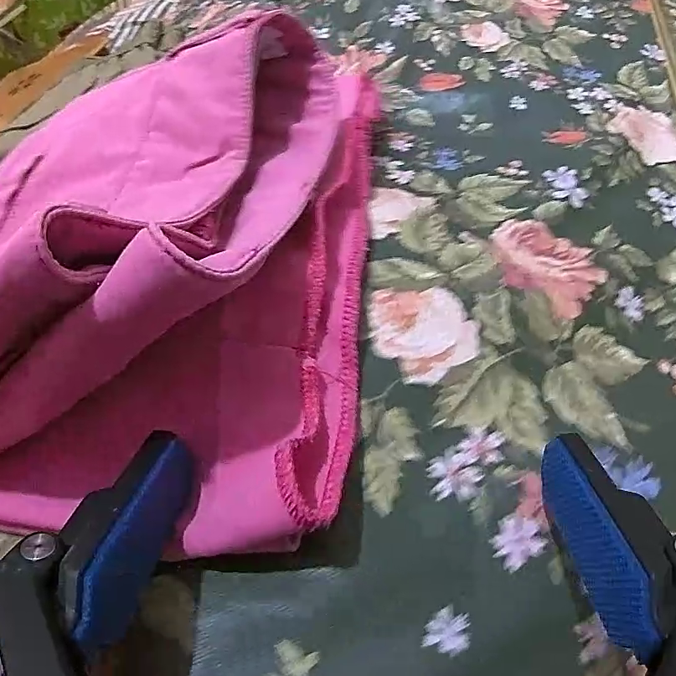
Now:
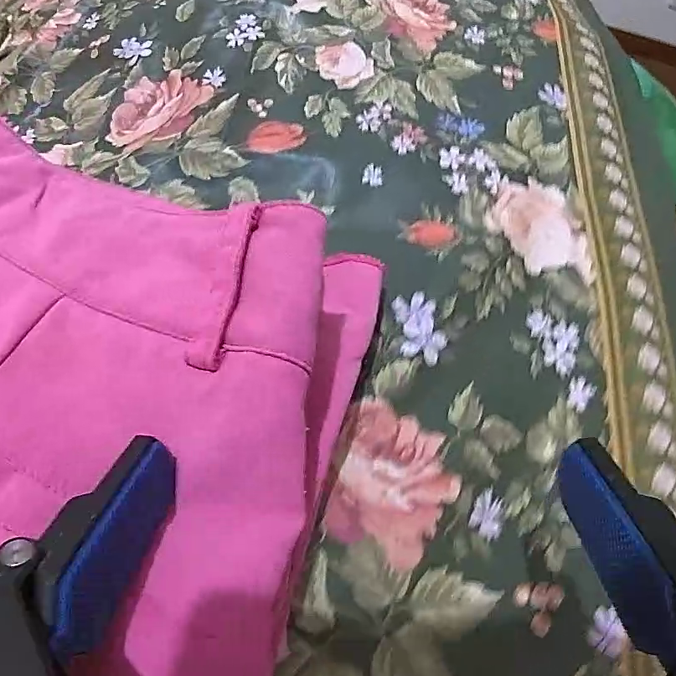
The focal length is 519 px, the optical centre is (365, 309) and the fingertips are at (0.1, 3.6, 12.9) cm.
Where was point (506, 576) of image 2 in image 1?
[649, 350]
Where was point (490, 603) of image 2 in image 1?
[638, 365]
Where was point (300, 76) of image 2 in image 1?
[452, 45]
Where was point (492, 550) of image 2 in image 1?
[635, 329]
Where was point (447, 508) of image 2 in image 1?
[598, 286]
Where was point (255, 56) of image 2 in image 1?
[415, 32]
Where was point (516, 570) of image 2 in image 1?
[657, 348]
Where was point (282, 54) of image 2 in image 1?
[436, 30]
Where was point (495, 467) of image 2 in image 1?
[633, 274]
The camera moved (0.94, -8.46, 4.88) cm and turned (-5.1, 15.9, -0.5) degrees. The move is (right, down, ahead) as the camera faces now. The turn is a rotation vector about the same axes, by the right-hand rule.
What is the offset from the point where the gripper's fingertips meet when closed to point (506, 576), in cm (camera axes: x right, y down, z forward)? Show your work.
Same point in image 1: (649, 350)
Lens distortion: too large to triangulate
Depth: about 14.3 cm
Right of the camera: about 4.4 cm
Down from the camera: about 8.4 cm
Offset = (right, down, depth) - fingertips = (4.4, 8.4, 14.3) - (0.1, 3.6, 12.9) = (4.3, 4.8, 1.4) cm
If I closed now, would that point be between the fingertips? no
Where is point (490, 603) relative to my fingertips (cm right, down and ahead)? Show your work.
Same point in image 1: (638, 365)
Lens distortion: too large to triangulate
Depth: about 13.5 cm
Right of the camera: about 3.8 cm
Down from the camera: about 8.9 cm
Offset = (right, down, depth) - fingertips = (3.8, 8.9, 13.5) - (0.1, 3.6, 12.9) = (3.7, 5.3, 0.6) cm
If I closed now, would that point be between the fingertips? no
